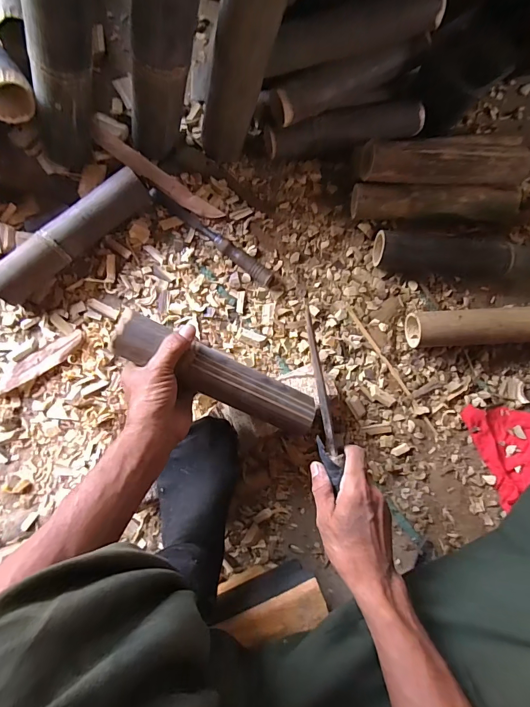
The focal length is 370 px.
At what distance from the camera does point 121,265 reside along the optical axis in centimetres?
58.7

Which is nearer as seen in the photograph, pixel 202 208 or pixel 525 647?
pixel 525 647

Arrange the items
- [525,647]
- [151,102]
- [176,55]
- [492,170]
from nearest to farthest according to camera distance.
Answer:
[525,647] → [176,55] → [151,102] → [492,170]

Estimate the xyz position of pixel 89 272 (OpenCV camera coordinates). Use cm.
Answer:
(-27.5, -12.7, 58.1)

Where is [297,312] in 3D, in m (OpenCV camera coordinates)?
(0.052, -0.067, 0.606)

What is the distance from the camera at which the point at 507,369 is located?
621 mm

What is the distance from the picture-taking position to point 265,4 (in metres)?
0.409

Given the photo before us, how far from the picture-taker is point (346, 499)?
402mm

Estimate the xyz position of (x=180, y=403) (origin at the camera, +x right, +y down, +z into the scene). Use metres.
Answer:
(-0.096, 0.056, 0.421)

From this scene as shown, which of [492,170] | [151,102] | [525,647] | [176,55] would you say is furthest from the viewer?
[492,170]

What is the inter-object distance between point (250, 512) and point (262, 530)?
0.103ft

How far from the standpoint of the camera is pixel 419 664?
1.085 feet

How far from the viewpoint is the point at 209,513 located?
0.456m

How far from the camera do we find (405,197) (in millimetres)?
585

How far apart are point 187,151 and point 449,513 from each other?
724 mm

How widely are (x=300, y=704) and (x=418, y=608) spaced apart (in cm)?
17.8

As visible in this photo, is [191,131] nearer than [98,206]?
No

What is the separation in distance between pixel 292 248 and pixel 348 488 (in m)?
0.387

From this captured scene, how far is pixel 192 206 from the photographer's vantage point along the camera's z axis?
0.600m

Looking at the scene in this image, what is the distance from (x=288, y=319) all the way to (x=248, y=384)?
0.186m

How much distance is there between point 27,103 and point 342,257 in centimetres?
51.0

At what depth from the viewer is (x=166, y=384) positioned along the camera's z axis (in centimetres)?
40.1
